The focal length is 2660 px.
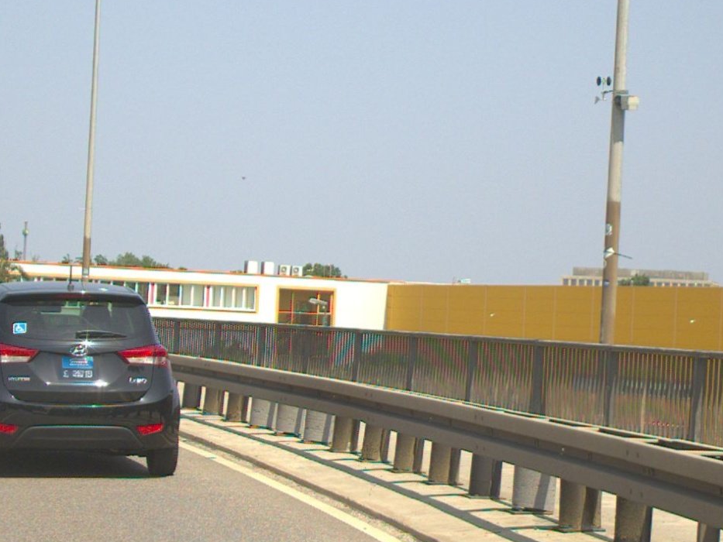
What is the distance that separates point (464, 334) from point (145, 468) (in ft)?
30.3

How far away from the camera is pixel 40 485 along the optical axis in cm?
2020

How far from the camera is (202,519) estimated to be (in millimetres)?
17615

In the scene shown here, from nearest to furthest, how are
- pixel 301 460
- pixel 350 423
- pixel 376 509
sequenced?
1. pixel 376 509
2. pixel 301 460
3. pixel 350 423

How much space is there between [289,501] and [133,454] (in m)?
2.93

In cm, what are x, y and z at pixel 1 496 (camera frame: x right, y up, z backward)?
(-263, -164, -1937)

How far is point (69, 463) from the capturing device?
22.9 metres

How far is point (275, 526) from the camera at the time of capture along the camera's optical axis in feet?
55.9

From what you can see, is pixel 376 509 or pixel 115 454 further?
pixel 115 454

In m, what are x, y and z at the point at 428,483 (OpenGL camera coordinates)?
(0.49, -1.56, -19.65)

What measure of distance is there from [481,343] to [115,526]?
13.9 meters

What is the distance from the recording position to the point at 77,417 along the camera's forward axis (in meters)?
20.6

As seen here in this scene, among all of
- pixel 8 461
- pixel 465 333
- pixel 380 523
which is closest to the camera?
pixel 380 523

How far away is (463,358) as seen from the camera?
31.2 metres

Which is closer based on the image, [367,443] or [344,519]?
[344,519]

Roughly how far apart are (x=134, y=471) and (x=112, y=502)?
252cm

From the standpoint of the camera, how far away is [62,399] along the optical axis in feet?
67.5

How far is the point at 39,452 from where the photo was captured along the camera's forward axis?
2102 cm

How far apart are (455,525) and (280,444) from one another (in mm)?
8473

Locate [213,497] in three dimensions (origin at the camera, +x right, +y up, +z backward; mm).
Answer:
(-1088, -1661, -19531)

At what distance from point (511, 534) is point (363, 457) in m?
7.24

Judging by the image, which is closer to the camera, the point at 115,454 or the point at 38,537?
the point at 38,537

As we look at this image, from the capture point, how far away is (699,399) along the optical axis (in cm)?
2303
